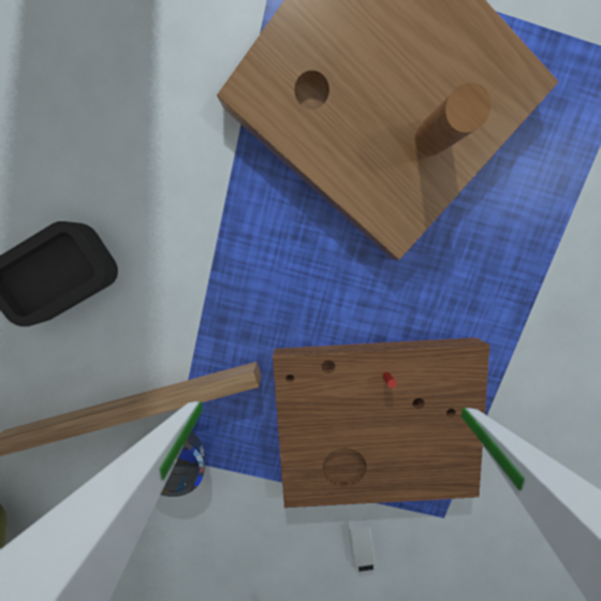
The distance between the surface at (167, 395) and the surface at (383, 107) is 0.25 m.
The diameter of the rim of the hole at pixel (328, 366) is 0.01 m.
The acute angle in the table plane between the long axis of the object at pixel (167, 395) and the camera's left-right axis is 16°.
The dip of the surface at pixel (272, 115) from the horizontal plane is 0°.
